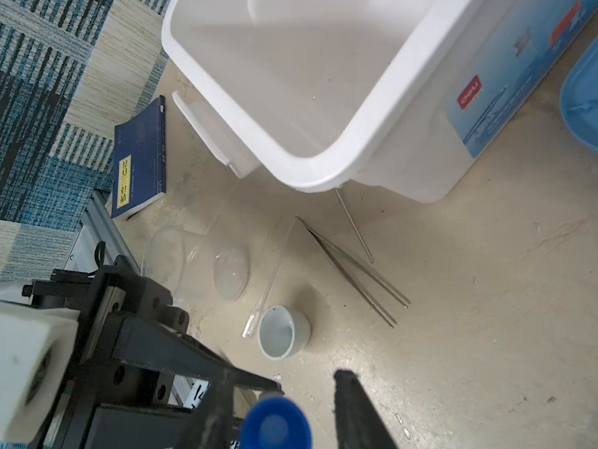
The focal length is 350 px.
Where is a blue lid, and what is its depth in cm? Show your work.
Position in the image: (277, 442)
Edges: (241, 448), (311, 438)
Size in the image = sqrt((311 - 241)^2 + (448 - 438)^2) = 71 px
True size ≈ 1.5 cm
Distance from the camera = focal length * true size / size in the image = 350 * 1.5 / 71 = 7.4 cm
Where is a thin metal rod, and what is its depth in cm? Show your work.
Position in the image: (378, 278)
Edges: (299, 217), (409, 304)
Size in the image = sqrt((409 - 299)^2 + (304 - 217)^2) = 140 px
True size ≈ 13.4 cm
Distance from the camera = focal length * true size / size in the image = 350 * 13.4 / 140 = 33.5 cm
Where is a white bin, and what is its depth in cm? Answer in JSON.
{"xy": [374, 15], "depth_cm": 36.2}
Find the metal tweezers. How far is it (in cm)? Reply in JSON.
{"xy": [326, 243], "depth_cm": 34.6}
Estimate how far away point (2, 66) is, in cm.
58.2
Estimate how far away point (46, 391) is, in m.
0.117
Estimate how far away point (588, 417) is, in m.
0.204
